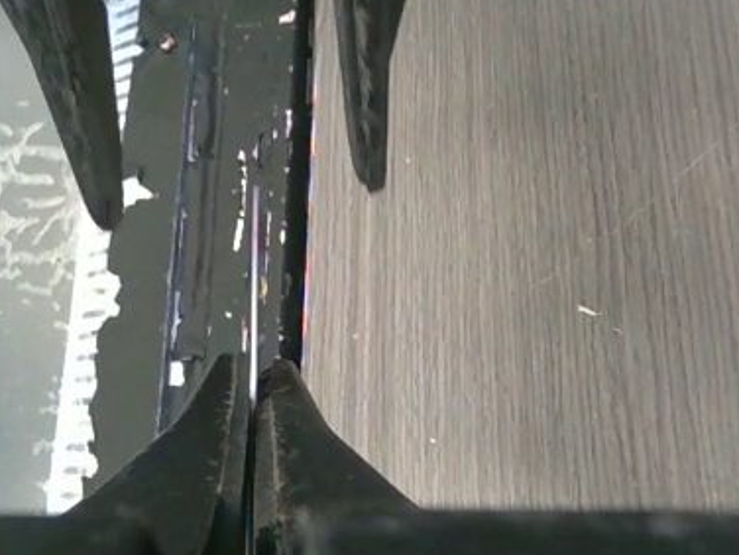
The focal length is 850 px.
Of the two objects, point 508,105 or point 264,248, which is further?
point 264,248

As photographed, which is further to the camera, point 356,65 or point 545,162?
point 545,162

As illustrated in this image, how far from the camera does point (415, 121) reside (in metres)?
0.36

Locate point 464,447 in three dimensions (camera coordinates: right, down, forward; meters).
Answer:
(0.033, 0.061, 0.311)

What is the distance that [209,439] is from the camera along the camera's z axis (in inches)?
3.98

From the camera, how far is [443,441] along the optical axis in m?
0.32

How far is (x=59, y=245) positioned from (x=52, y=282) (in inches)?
0.82

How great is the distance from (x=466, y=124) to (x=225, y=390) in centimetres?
24.8

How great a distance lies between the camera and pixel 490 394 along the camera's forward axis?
1.026ft

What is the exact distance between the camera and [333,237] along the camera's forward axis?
14.30 inches

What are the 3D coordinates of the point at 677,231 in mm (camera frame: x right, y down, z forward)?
(103, -16, 301)

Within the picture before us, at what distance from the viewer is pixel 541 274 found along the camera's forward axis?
1.040 feet

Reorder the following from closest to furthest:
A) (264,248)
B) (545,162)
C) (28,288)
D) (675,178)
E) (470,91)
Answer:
(675,178) → (545,162) → (470,91) → (264,248) → (28,288)

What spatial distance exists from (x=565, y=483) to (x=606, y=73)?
15.0cm

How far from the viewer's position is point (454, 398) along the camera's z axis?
31.9 cm

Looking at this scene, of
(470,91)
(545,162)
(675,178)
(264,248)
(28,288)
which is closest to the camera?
(675,178)

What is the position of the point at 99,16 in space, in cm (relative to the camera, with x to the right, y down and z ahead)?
(-5.9, -5.7, 18.1)

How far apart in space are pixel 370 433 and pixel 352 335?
0.133 ft

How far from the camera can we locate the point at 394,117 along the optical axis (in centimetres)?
36.7

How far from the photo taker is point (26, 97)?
487 millimetres

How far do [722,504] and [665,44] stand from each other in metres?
0.16

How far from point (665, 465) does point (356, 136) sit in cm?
16.8
